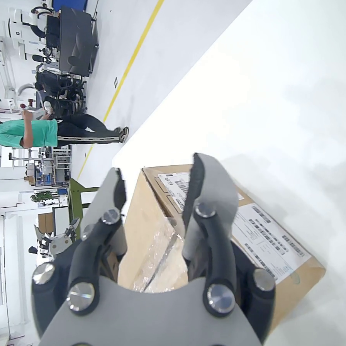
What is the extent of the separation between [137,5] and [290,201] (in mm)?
2530

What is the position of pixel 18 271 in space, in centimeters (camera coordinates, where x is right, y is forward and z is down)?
(-491.0, 521.5, 312.5)

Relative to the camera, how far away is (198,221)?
8.4 centimetres

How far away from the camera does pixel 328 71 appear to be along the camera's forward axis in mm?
216

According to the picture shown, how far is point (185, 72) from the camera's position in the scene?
1.31 meters

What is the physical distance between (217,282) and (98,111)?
3.83 metres

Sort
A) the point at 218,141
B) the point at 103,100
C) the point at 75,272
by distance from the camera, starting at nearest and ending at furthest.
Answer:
1. the point at 75,272
2. the point at 218,141
3. the point at 103,100

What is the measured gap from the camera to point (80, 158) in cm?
482.5

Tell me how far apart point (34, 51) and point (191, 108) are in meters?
4.74

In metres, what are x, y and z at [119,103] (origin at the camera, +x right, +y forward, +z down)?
(-0.750, 2.442, -0.953)

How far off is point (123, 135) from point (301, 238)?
2320 mm

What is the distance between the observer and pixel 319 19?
0.695 ft

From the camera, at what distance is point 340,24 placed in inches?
7.75

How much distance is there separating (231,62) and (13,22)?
4.46 m

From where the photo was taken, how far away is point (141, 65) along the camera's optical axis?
1.87 metres

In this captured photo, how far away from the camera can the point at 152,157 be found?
22.81 inches

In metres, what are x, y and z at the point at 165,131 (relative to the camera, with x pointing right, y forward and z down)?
(-0.025, 0.505, -0.115)

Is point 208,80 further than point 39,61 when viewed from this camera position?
No

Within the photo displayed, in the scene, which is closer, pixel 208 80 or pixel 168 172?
pixel 168 172

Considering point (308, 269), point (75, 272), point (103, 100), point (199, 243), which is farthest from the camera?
point (103, 100)

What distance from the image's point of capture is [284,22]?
24.5 cm

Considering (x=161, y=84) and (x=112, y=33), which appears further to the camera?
(x=112, y=33)

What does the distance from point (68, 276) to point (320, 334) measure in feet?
1.18
